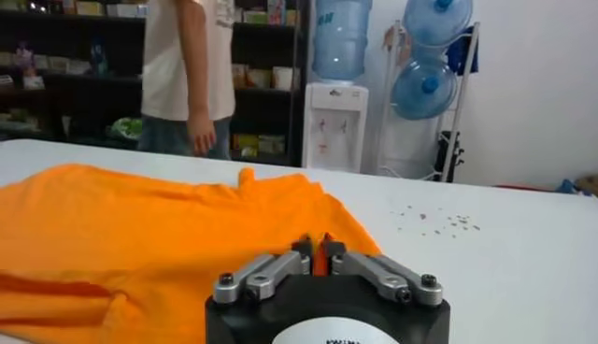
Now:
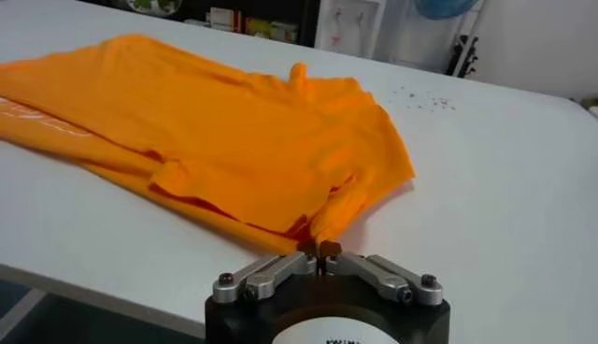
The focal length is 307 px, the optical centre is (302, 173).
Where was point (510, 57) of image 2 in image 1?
[494, 147]
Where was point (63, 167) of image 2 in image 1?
out of view
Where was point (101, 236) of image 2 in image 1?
out of view
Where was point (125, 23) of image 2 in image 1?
[94, 160]
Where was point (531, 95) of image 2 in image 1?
[554, 198]
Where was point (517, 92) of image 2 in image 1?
[536, 195]
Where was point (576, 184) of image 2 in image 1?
out of view
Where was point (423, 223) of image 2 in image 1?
out of view
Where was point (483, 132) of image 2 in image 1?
[529, 261]
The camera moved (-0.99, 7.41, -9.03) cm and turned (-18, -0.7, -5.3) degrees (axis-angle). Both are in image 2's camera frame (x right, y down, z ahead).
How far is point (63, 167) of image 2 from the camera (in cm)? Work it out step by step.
Same point in image 1: out of view, so can't triangulate
Depth by eye ≈ 28.5 cm
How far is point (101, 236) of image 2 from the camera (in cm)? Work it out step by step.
Same point in image 1: out of view, so can't triangulate
Depth by eye ≈ 23.3 cm
